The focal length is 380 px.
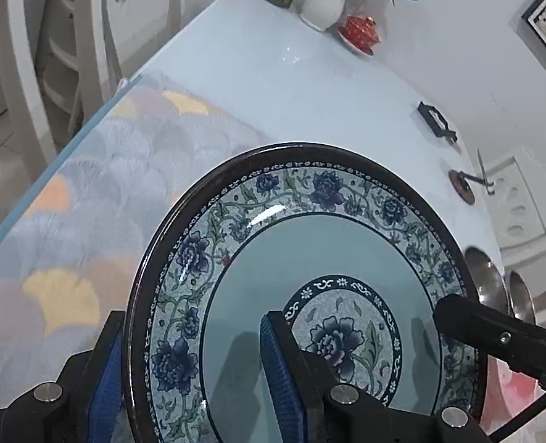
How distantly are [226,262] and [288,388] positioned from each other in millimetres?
57

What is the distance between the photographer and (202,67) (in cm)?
48.3

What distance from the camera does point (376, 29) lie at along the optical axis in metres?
0.929

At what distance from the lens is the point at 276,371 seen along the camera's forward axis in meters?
0.097

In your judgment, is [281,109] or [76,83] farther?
[76,83]

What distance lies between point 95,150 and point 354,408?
0.969 ft

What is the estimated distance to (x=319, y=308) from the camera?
0.483 ft

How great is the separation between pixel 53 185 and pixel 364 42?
851 mm

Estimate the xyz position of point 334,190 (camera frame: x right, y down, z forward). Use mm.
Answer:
(27, -13, 164)

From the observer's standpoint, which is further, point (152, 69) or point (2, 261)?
point (152, 69)

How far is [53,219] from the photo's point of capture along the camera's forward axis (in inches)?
9.49

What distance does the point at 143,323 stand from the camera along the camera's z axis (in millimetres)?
101

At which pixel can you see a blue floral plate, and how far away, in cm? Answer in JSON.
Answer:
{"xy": [329, 280], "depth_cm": 15.3}

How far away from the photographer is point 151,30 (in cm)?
60.8

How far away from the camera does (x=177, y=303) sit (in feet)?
0.377

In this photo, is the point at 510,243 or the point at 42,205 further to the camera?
the point at 510,243

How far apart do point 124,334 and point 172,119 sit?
313 mm

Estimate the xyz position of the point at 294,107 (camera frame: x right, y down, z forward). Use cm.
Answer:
(3.6, -16.7, 54.3)
